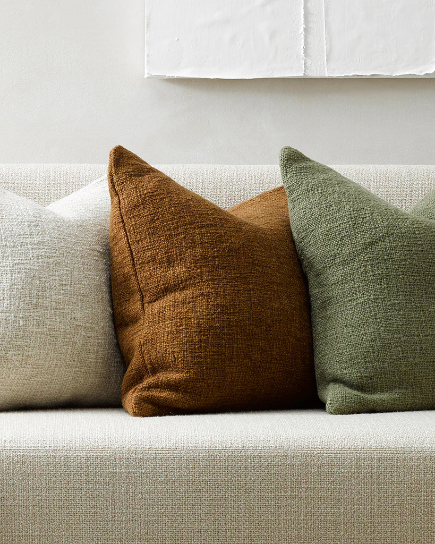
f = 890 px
whats closer to the camera the spot at (411, 453) or the spot at (215, 408)
A: the spot at (411, 453)
B: the spot at (215, 408)
A
Looking at this photo, what's the depth of the rust brown throw pillow at (206, 298)?
A: 1.55 meters
B: 0.76 meters
A
Quick one: depth of the spot at (319, 336)?
A: 1.62 meters
B: 0.94 meters
C: 0.55 meters
D: 2.78 meters
A
I'd like to know the distance between the rust brown throw pillow at (206, 298) and the spot at (30, 230).
A: 0.34 meters
B: 0.07 meters
C: 0.20 meters
D: 0.12 meters
A
Please tell me the depth of the spot at (30, 230) as seen from the camera.
A: 3.07 meters
B: 1.59 meters
C: 5.93 meters
B
Please estimate how far the spot at (319, 336) lies from the spot at (411, 453).
A: 0.35 meters
B: 0.74 meters
A
